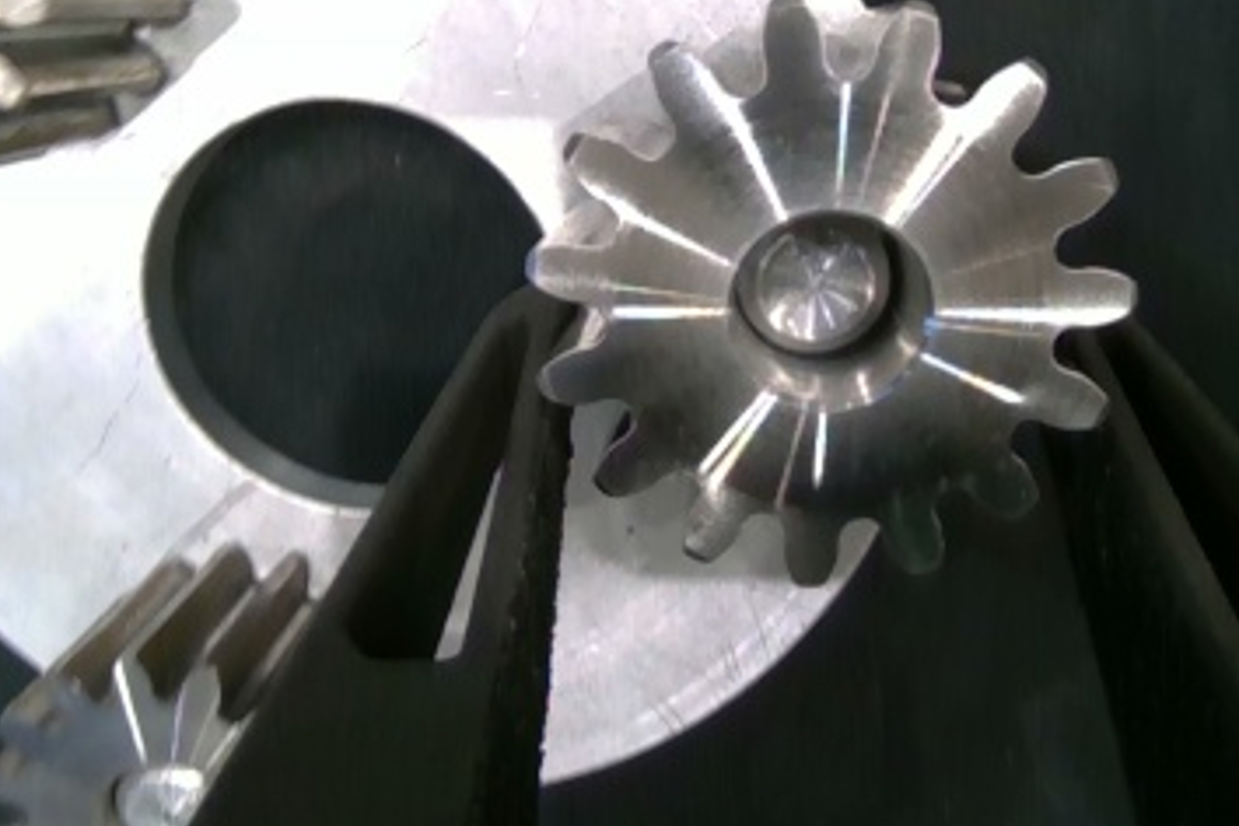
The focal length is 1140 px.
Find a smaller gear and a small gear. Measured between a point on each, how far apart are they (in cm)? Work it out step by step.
Smaller gear: at (124, 729), depth: about 12.0 cm
Small gear: at (824, 285), depth: about 9.4 cm
Offset in the image plane: about 8.5 cm
Depth offset = 12.0 - 9.4 = 2.6 cm
Straight-line distance = sqrt(offset in the image plane^2 + depth offset^2) = sqrt(8.5^2 + 2.6^2) = 8.9 cm
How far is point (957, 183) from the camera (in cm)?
9.1
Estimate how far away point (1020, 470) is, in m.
0.10
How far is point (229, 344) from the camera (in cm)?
14.4
